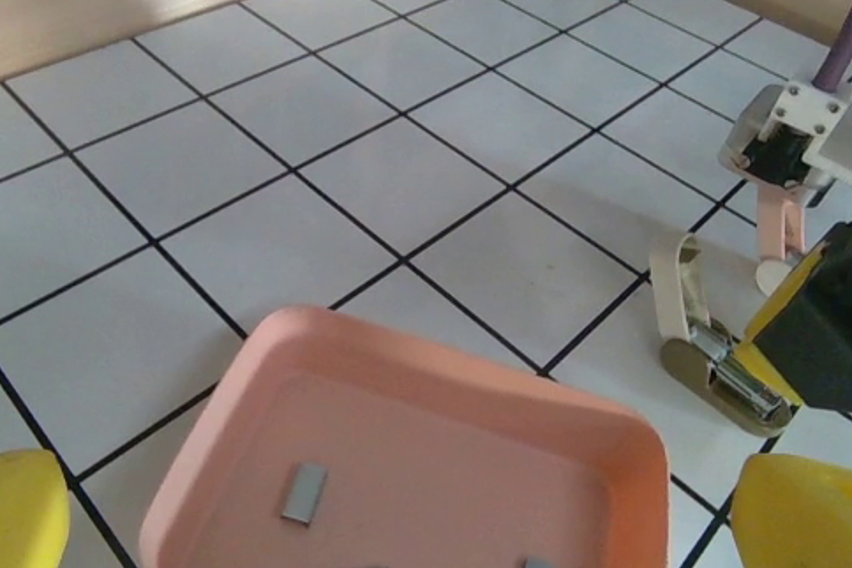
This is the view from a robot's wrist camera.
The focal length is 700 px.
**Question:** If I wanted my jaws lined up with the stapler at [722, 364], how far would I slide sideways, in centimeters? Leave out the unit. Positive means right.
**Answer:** 16.2

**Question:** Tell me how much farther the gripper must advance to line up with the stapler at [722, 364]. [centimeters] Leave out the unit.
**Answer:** 21.1

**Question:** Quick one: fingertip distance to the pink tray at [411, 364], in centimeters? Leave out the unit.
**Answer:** 22.5

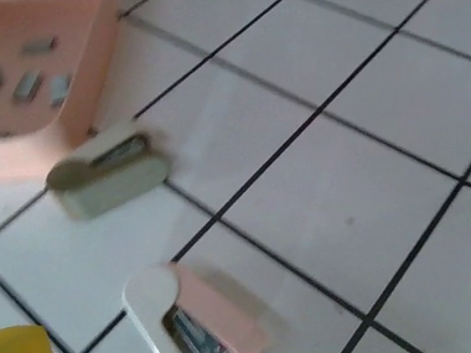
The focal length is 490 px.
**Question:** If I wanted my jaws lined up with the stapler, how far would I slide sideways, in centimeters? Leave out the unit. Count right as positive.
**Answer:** -9.5

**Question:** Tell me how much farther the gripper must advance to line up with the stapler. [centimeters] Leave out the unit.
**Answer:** 17.3

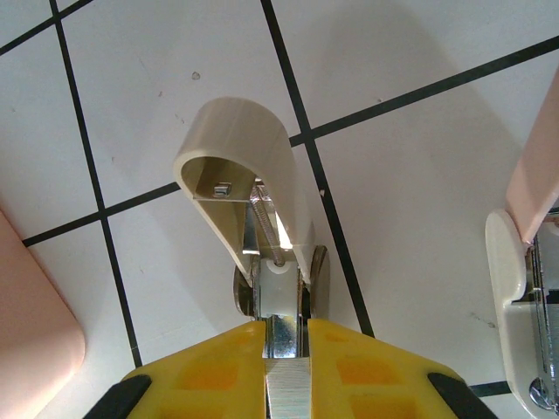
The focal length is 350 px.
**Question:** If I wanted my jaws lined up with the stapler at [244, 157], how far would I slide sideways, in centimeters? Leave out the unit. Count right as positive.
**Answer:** -0.8

